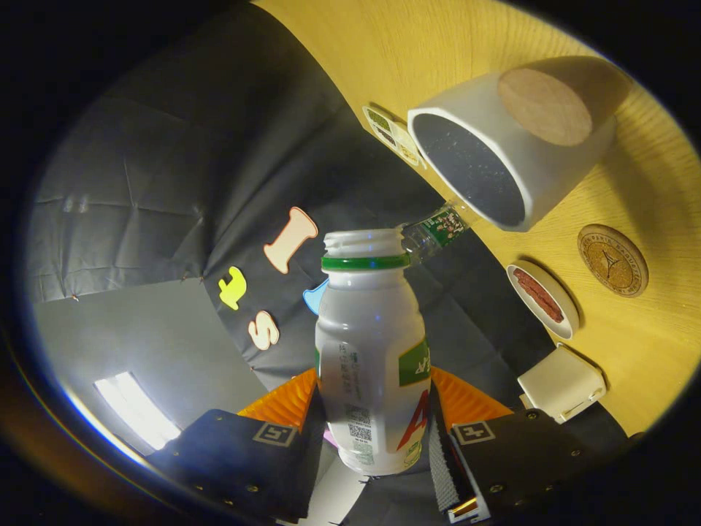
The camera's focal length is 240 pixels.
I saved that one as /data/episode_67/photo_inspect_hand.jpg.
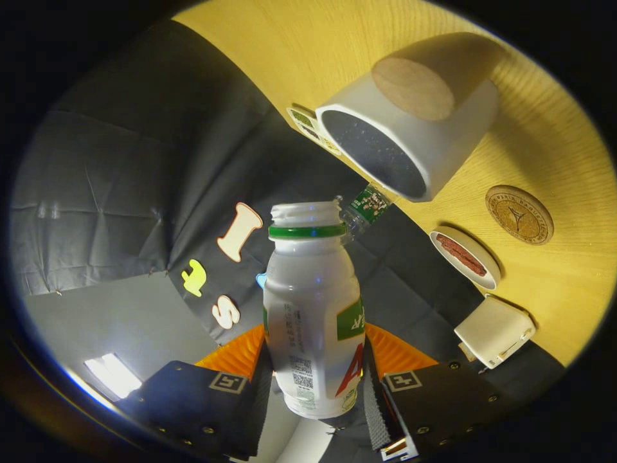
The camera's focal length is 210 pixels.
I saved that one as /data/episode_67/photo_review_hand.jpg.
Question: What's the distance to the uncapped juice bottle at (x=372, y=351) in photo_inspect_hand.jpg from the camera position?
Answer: about 83 millimetres

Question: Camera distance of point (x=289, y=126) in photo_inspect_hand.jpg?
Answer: about 701 millimetres

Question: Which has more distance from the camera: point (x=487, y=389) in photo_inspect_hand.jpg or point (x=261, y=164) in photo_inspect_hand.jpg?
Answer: point (x=261, y=164) in photo_inspect_hand.jpg

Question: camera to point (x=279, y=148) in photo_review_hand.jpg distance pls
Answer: about 802 millimetres

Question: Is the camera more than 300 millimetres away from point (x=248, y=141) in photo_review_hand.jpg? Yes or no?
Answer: yes

